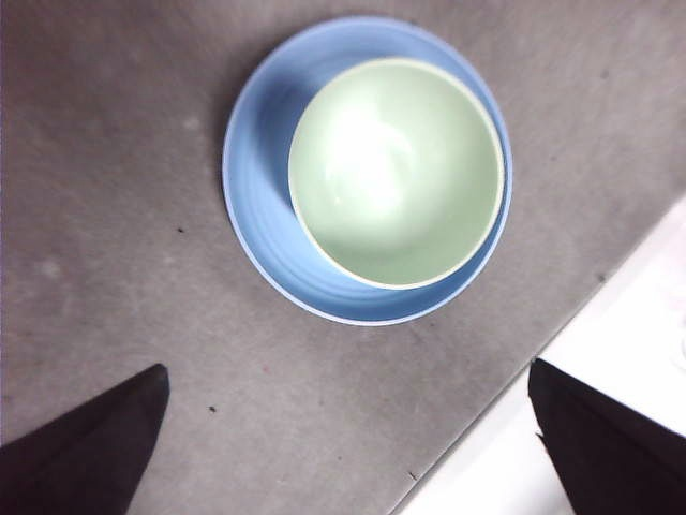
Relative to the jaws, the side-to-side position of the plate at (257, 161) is 63 mm to the left.
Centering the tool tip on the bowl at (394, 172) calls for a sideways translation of 30 mm to the right.
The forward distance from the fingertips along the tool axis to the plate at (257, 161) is 219 mm.
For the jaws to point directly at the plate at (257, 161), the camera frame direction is up.
